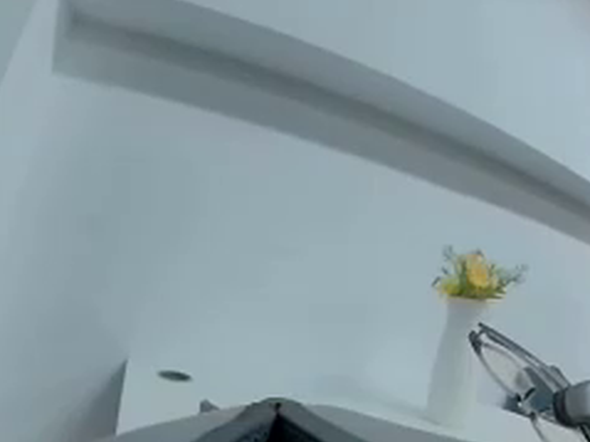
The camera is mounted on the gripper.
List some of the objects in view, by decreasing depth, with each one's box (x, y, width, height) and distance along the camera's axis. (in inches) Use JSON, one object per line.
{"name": "yellow flower bouquet", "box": [434, 247, 92, 54], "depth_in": 24.7}
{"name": "white vase", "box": [427, 296, 62, 134], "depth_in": 24.3}

